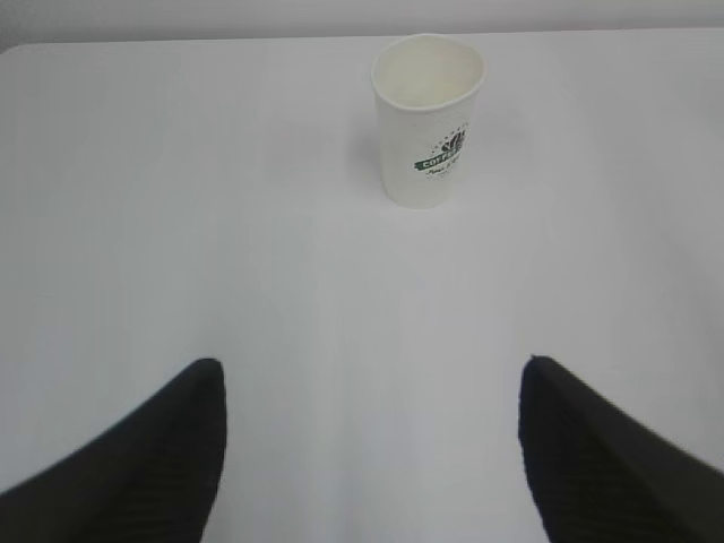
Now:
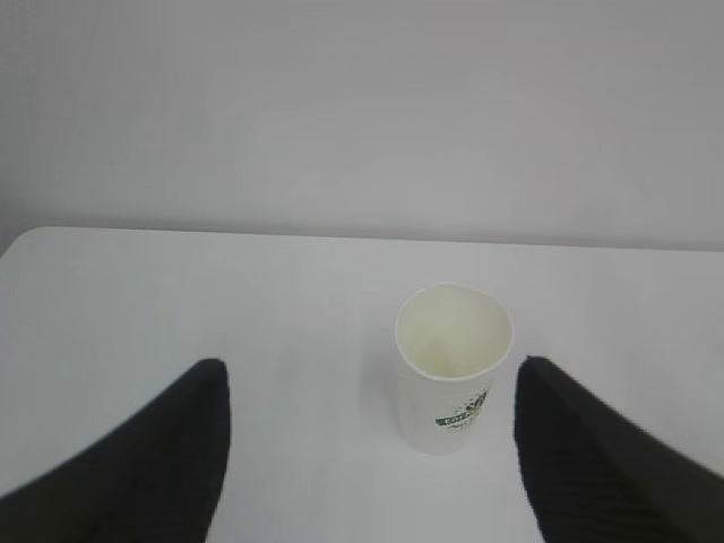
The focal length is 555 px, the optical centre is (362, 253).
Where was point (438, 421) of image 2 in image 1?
[416, 165]
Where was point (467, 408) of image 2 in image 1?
[443, 149]
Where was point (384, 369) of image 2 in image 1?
[369, 145]
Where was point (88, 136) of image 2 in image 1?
out of view
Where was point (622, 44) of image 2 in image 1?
out of view
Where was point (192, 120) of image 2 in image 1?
out of view
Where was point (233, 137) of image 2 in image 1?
out of view
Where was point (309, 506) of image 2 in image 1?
[305, 251]
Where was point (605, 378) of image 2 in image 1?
[580, 138]
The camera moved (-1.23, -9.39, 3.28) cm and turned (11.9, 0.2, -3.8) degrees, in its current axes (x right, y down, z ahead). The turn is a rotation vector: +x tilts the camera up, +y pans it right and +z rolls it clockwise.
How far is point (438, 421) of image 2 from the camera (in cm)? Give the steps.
Same point in image 1: (416, 165)
Lens distortion: small
Without the rotation = (416, 165) rotated by (-11.9, -0.2, 3.8) degrees = (415, 285)
Parallax in y = 285 - 421 = -136 px
Pixels from centre = 285 - 253 = 32 px
Depth = (focal length * move down - pixels from centre * move ahead) / parallax = (555 * (-9.39) - 32 * 3.28) / (-136) = (-5211.45 - 104.96) / (-136) = -5316.41 / (-136) = 39.1 cm
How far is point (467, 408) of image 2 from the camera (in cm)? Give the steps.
Same point in image 1: (443, 149)
Lens distortion: small
Without the rotation = (443, 149) rotated by (-11.9, -0.2, 3.8) degrees = (443, 271)
Parallax in y = 271 - 408 = -137 px
Pixels from centre = 271 - 253 = 18 px
Depth = (focal length * move down - pixels from centre * move ahead) / parallax = (555 * (-9.39) - 18 * 3.28) / (-137) = (-5211.45 - 59.04) / (-137) = -5270.49 / (-137) = 38.5 cm
